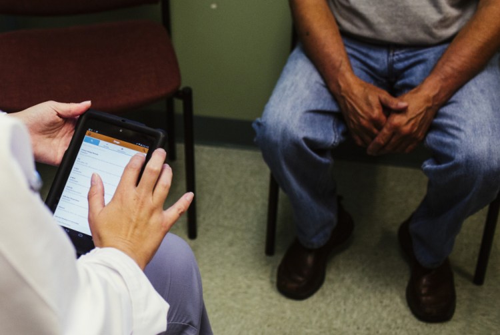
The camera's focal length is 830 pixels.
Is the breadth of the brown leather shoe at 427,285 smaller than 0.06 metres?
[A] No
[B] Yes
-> [A] No
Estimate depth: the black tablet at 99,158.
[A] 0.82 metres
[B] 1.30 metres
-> [B] 1.30 metres
